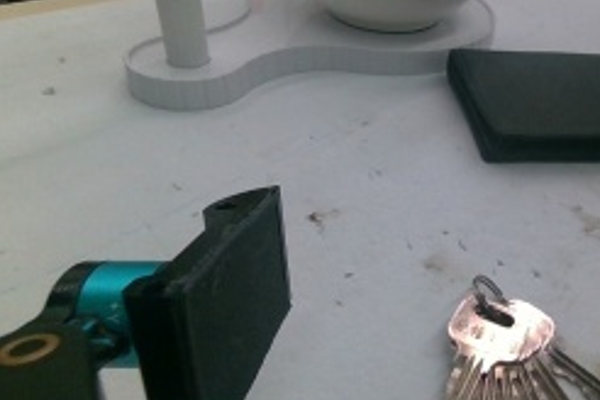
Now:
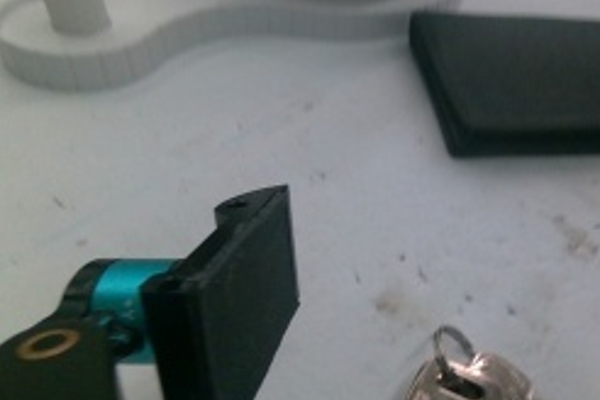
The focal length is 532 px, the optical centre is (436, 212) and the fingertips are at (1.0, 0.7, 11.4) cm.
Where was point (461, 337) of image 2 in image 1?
[494, 286]
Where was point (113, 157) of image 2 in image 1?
[214, 156]
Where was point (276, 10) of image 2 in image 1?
[337, 50]
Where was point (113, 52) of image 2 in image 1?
[213, 79]
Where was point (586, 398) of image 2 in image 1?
out of view
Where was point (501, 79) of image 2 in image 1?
[525, 98]
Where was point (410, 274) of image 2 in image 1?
[452, 244]
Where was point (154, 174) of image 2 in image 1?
[246, 169]
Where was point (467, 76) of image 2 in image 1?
[496, 96]
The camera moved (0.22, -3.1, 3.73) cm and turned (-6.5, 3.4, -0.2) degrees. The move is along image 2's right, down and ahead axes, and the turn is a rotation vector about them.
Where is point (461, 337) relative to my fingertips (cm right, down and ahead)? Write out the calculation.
Same point in image 1: (494, 286)
Lens distortion: small
Corrected for the turn = (494, 286) rotated by (6.5, -3.4, 0.2) degrees = (462, 225)
Disparity in y = 225 - 337 = -112 px
Pixels from centre = 225 - 212 = 13 px
Depth = (focal length * move down - pixels from centre * move ahead) / disparity = (532 * (-3.1) - 13 * 3.73) / (-112) = (-1649.2 - 48.49) / (-112) = -1697.69 / (-112) = 15.2 cm
Right of the camera = (x - centre x) * depth / focal length = (461 - 436) * 15.2 / 532 = 0.7 cm
Down from the camera = (y - centre y) * depth / focal length = (337 - 212) * 15.2 / 532 = 3.6 cm
From the fingertips = (right, down, depth) - fingertips = (0.7, 3.6, 15.2) - (1.0, 0.7, 11.4) = (-0.3, 2.9, 3.8) cm
Between the fingers? no
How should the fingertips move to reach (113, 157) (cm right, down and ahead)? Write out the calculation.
Same point in image 1: (214, 156)
Lens distortion: small
Corrected for the turn = (214, 156) rotated by (6.5, -3.4, 0.2) degrees = (172, 91)
Disparity in y = 91 - 157 = -66 px
Pixels from centre = 91 - 212 = -121 px
Depth = (focal length * move down - pixels from centre * move ahead) / disparity = (532 * (-3.1) - (-121) * 3.73) / (-66) = (-1649.2 - (-451.33)) / (-66) = -1197.87 / (-66) = 18.1 cm
Right of the camera: about -11.1 cm
Down from the camera: about -1.9 cm
From the fingertips = (right, down, depth) - fingertips = (-11.1, -1.9, 18.1) - (1.0, 0.7, 11.4) = (-12.1, -2.6, 6.7) cm
Between the fingers? no
